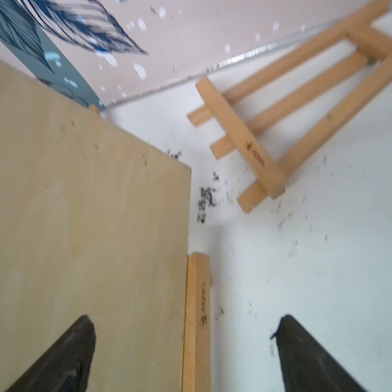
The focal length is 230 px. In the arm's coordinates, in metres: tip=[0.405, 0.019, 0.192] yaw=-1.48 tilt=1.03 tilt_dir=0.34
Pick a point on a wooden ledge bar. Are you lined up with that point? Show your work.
Wooden ledge bar: pixel (198, 332)
Spot straight below the gripper: (250, 333)
Error right in the picture ≈ -0.037 m
Error up in the picture ≈ 0.000 m
Picture right, in the arm's axes = (cos(yaw), sin(yaw)) = (cos(-1.48), sin(-1.48)) = (0.091, -0.996)
Picture up, in the arm's axes = (-sin(yaw), cos(yaw)) = (0.996, 0.091)
Move = error right × picture right + error up × picture up = -0.037 × (0.091, -0.996) + 0.000 × (0.996, 0.091) = (-0.003, 0.037) m
Target = tip + move = (0.405, 0.019) + (-0.003, 0.037) = (0.402, 0.056) m
Length of the move = √((-0.003)² + 0.037²) = 0.037 m
Lined up (within 0.02 m)? 0.037 ≥ 0.02, so no
